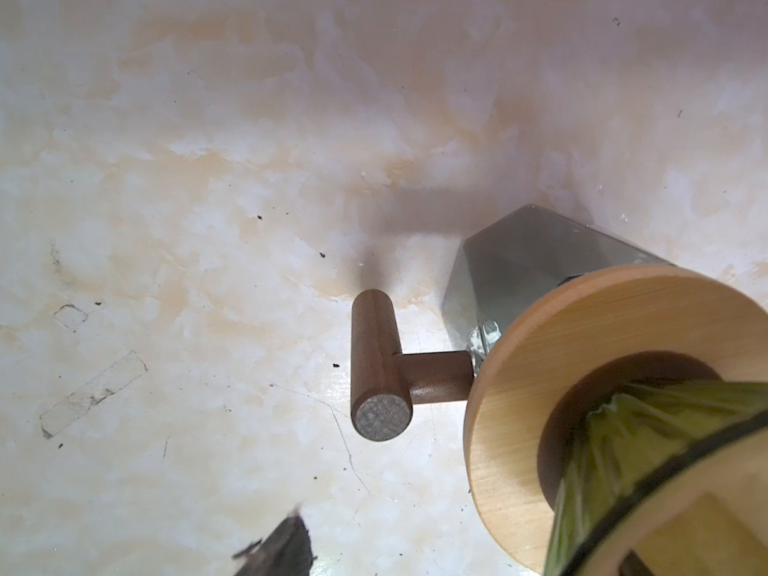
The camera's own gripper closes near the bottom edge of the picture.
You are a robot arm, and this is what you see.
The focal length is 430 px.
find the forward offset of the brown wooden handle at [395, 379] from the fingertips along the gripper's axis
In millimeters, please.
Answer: 48
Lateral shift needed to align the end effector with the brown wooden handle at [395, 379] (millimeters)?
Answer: left by 12
